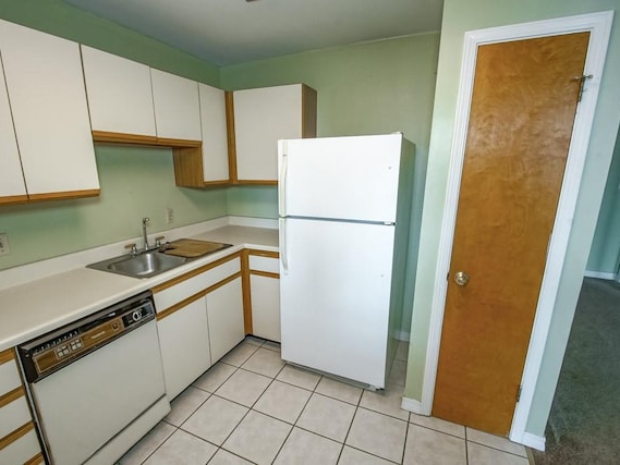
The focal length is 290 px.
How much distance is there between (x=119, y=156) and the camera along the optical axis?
6.60ft

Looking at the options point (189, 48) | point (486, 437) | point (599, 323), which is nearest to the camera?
point (486, 437)

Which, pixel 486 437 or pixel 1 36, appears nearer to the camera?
pixel 1 36

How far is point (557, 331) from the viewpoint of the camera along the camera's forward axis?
1.52 metres

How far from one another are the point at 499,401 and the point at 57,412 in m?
2.23

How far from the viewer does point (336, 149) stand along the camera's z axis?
1790 millimetres

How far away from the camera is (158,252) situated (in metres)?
2.17

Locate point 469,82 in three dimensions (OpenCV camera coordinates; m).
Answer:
(0.77, -0.73, 1.44)

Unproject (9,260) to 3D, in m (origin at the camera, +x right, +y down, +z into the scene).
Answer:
(-1.61, 0.15, 1.52)

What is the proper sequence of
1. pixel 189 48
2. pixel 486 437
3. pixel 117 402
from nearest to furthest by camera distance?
pixel 117 402, pixel 486 437, pixel 189 48

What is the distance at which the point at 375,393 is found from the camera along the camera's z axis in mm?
2062

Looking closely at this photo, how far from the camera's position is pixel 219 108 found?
2.46 m

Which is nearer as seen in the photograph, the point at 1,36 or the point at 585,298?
the point at 1,36

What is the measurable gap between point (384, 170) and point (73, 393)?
1886mm

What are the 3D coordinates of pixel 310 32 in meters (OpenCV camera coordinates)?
(0.00, -1.47, 2.14)

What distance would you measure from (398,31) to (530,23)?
1067mm

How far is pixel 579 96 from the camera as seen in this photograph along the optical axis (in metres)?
1.30

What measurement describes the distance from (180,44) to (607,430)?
12.8 ft

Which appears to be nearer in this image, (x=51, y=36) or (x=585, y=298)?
(x=51, y=36)

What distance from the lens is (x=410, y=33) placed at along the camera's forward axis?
2.20 metres

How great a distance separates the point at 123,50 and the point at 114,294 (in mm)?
1690

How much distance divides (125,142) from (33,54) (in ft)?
1.78

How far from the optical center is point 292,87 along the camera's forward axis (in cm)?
234
